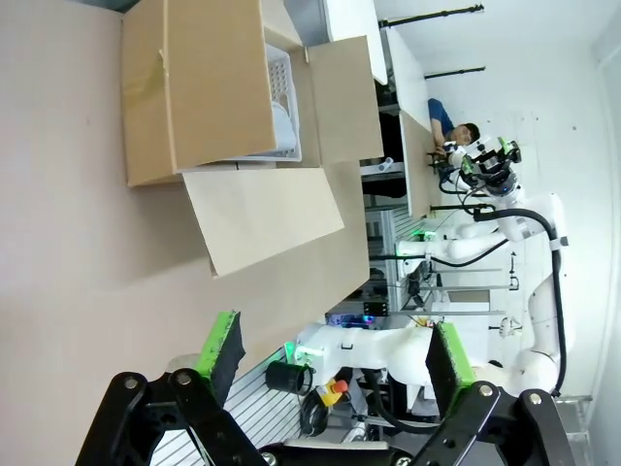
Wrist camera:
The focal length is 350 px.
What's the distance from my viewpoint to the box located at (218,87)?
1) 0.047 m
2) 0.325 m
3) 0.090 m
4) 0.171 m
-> 2)
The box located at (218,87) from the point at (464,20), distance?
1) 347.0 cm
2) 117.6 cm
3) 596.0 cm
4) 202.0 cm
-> 1)
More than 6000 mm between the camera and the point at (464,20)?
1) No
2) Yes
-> 1)
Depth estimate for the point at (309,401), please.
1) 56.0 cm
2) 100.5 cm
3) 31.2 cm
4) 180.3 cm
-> 2)
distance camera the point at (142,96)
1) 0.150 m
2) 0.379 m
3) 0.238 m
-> 2)
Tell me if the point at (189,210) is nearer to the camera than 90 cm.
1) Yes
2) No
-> 1)
